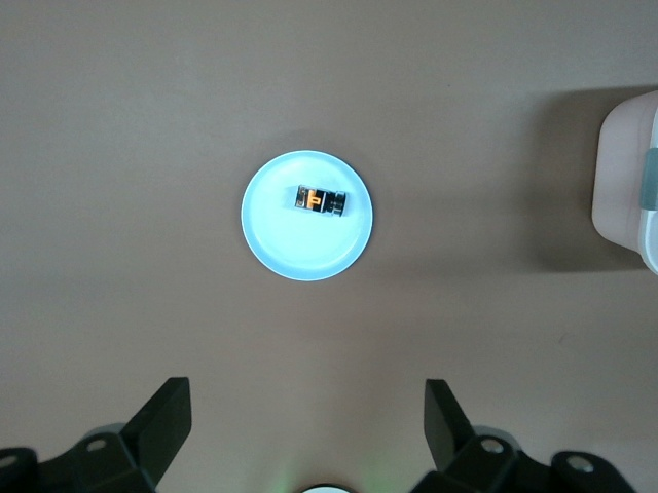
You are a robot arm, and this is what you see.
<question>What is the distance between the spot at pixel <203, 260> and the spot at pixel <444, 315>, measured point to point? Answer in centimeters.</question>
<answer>roughly 37.6 cm</answer>
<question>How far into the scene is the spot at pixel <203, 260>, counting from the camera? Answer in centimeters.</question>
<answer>roughly 59.6 cm</answer>
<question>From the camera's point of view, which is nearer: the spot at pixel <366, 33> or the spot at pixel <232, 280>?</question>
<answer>the spot at pixel <366, 33></answer>
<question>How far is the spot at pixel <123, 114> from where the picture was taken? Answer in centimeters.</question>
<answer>roughly 55.0 cm</answer>
